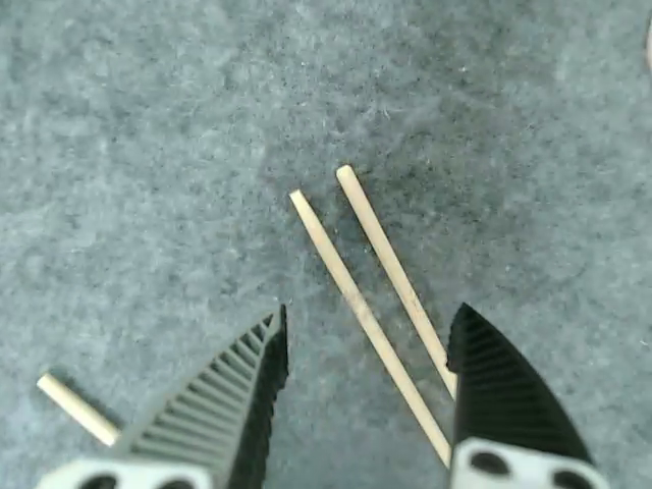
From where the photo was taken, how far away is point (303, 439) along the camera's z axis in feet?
0.568

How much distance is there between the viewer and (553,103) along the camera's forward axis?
0.536ft

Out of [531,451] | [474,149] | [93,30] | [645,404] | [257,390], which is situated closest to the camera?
[531,451]

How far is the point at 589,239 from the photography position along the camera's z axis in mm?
175

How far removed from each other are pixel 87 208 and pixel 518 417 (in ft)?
0.446

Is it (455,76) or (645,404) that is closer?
(455,76)

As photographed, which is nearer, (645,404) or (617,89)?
(617,89)

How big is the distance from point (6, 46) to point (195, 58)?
0.182 feet

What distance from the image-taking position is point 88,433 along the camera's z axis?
161mm

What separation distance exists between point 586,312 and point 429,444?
8.0 cm

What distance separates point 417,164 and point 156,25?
3.72 inches

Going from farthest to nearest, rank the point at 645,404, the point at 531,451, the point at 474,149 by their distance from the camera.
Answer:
the point at 645,404
the point at 474,149
the point at 531,451

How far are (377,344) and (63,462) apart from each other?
0.118m

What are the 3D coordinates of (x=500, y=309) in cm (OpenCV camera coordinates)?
(6.7, 2.4, 17.5)

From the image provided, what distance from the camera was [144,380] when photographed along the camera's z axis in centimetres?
16.1

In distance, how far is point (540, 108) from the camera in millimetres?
163

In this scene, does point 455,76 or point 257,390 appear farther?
point 455,76

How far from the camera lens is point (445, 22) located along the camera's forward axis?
0.153 metres

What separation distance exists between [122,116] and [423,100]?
0.098 metres

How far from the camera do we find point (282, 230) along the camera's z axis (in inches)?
6.23

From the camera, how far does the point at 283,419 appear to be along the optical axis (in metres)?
0.170

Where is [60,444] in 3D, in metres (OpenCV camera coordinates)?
(-0.092, 0.070, 0.161)

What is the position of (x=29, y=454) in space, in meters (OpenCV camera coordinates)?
(-0.103, 0.073, 0.160)
